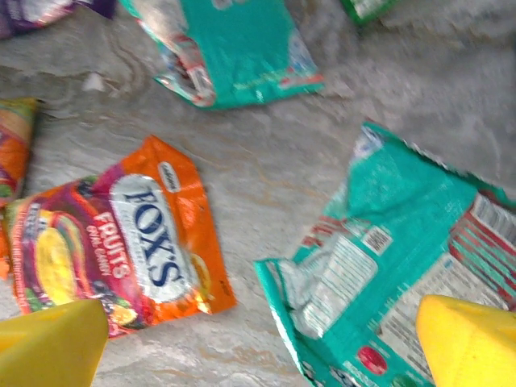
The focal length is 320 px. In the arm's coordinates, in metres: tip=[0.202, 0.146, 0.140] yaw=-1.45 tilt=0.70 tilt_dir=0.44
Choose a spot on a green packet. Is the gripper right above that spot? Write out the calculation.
Green packet: at (413, 227)
Going straight down, the gripper lands at: (302, 288)
Error right in the picture ≈ 0.061 m
Error up in the picture ≈ 0.032 m
Picture right, in the arm's axes = (cos(yaw), sin(yaw)) = (cos(-1.45), sin(-1.45)) = (0.121, -0.993)
Picture up, in the arm's axes = (-sin(yaw), cos(yaw)) = (0.993, 0.121)
Move = error right * picture right + error up * picture up = 0.061 * (0.121, -0.993) + 0.032 * (0.993, 0.121) = (0.039, -0.057) m
Goal = tip + move = (0.202, 0.146) + (0.039, -0.057) = (0.241, 0.089) m
Length of the move = sqrt(0.039^2 + (-0.057)^2) = 0.069 m
Lined up (within 0.02 m)? 0.069 >= 0.02, so no
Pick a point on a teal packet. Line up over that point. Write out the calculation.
Teal packet: at (231, 52)
Going straight down, the gripper lands at: (302, 288)
Error right in the picture ≈ -0.040 m
Error up in the picture ≈ 0.154 m
Picture right, in the arm's axes = (cos(yaw), sin(yaw)) = (cos(-1.45), sin(-1.45)) = (0.121, -0.993)
Picture up, in the arm's axes = (-sin(yaw), cos(yaw)) = (0.993, 0.121)
Move = error right * picture right + error up * picture up = -0.040 * (0.121, -0.993) + 0.154 * (0.993, 0.121) = (0.148, 0.058) m
Goal = tip + move = (0.202, 0.146) + (0.148, 0.058) = (0.350, 0.204) m
Length of the move = sqrt(0.148^2 + 0.058^2) = 0.159 m
Lined up already (within 0.02 m)? 0.159 >= 0.02, so no
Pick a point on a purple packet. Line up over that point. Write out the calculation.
Purple packet: at (22, 16)
Going straight down, the gripper lands at: (302, 288)
Error right in the picture ≈ -0.250 m
Error up in the picture ≈ 0.241 m
Picture right, in the arm's axes = (cos(yaw), sin(yaw)) = (cos(-1.45), sin(-1.45)) = (0.121, -0.993)
Picture up, in the arm's axes = (-sin(yaw), cos(yaw)) = (0.993, 0.121)
Move = error right * picture right + error up * picture up = -0.250 * (0.121, -0.993) + 0.241 * (0.993, 0.121) = (0.209, 0.277) m
Goal = tip + move = (0.202, 0.146) + (0.209, 0.277) = (0.411, 0.423) m
Length of the move = sqrt(0.209^2 + 0.277^2) = 0.347 m
Lined up already (within 0.02 m)? 0.347 >= 0.02, so no
